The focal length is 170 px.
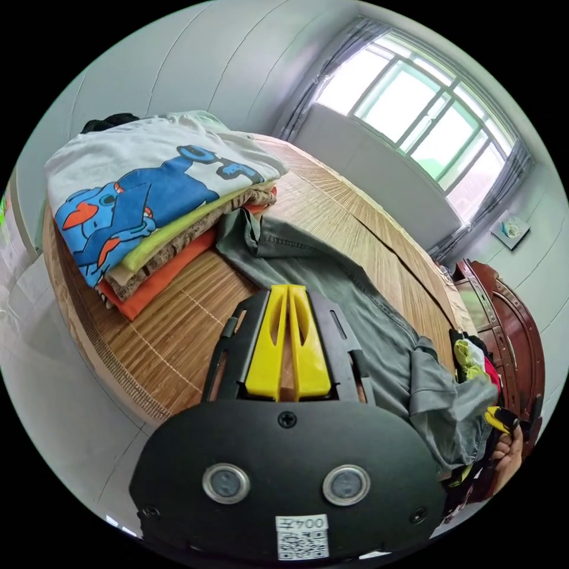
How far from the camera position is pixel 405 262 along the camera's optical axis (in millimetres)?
711

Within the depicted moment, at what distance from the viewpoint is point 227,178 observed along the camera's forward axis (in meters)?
0.193

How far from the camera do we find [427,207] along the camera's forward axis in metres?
1.624

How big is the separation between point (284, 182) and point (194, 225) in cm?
50.0

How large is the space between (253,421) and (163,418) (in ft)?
0.488

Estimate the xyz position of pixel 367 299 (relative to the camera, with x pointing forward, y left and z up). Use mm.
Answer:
(355, -185, -22)

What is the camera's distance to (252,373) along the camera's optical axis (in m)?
0.066

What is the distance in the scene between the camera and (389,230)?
36.80 inches

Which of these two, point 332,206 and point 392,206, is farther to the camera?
point 392,206

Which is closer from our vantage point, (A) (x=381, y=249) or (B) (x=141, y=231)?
(B) (x=141, y=231)

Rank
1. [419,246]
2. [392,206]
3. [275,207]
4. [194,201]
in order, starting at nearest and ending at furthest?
[194,201] → [275,207] → [419,246] → [392,206]

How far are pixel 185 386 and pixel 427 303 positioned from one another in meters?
0.902

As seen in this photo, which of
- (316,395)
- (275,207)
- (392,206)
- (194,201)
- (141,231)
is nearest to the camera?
(316,395)

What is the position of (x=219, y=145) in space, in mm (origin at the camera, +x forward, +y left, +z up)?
(252, 137, 296)

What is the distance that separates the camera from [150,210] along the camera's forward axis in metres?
0.113

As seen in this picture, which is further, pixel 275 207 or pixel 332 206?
pixel 332 206

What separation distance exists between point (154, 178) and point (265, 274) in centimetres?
20.3

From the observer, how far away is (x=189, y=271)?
0.696 feet

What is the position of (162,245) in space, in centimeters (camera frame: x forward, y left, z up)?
(13.4, 12.1, 4.4)

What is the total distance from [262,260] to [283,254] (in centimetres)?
4.0

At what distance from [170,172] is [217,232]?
121mm

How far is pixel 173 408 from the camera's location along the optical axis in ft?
0.389

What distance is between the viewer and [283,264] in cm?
28.9
